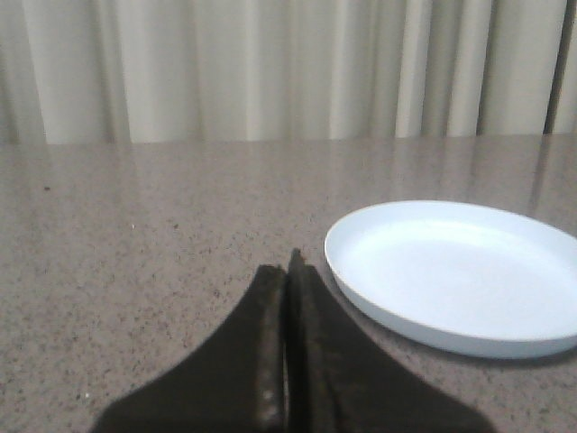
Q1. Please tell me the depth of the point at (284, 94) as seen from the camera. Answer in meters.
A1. Roughly 0.700 meters from the viewpoint.

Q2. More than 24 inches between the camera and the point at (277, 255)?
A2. no

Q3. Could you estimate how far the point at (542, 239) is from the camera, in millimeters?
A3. Somewhere near 339 millimeters.

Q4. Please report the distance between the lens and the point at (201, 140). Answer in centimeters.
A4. Its depth is about 71.9 centimeters.

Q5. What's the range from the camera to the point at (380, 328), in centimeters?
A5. Around 26.2 centimeters.

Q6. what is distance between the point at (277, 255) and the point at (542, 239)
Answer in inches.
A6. That's roughly 8.0 inches.

